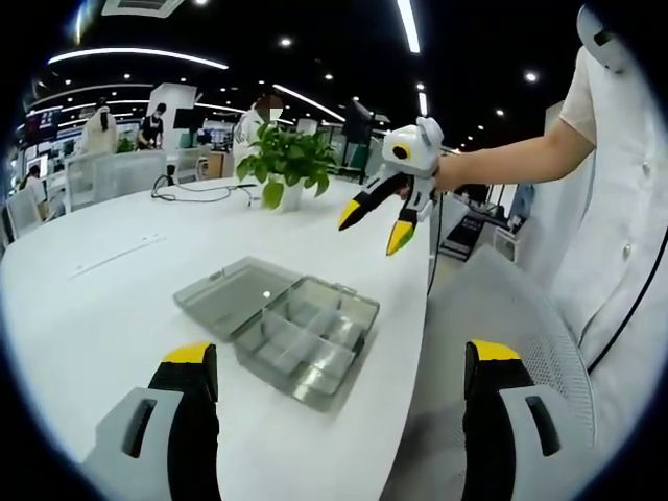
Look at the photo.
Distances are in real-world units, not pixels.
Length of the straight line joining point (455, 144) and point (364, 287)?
252.9 in

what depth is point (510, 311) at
8.1 in

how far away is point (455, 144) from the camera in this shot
199.7 in

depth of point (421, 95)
141.0 in

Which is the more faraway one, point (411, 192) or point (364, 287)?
point (364, 287)

